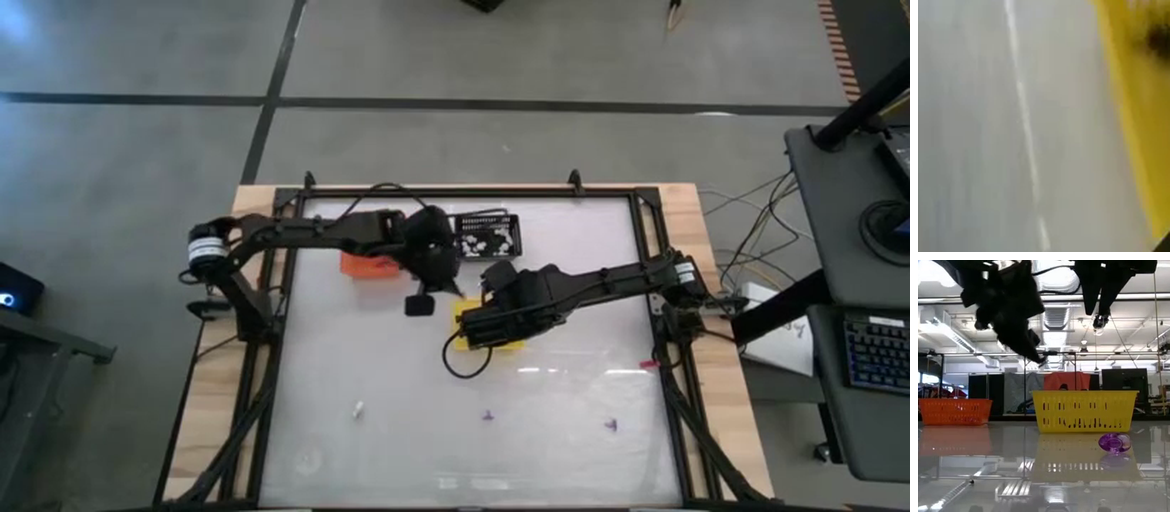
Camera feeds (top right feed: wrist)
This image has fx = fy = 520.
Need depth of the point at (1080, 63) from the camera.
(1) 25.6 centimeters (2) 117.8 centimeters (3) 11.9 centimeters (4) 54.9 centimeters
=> 1
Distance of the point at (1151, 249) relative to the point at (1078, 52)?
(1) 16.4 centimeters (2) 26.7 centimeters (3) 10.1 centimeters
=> 3
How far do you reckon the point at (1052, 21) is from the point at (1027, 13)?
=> 1.4 centimeters
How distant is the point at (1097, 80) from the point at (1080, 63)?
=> 1.2 centimeters
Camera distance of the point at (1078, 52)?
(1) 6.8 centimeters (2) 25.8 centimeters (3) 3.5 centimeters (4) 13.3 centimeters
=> 2
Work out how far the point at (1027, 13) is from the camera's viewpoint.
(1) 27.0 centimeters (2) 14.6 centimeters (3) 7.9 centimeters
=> 1
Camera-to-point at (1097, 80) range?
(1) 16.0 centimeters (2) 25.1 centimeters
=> 2
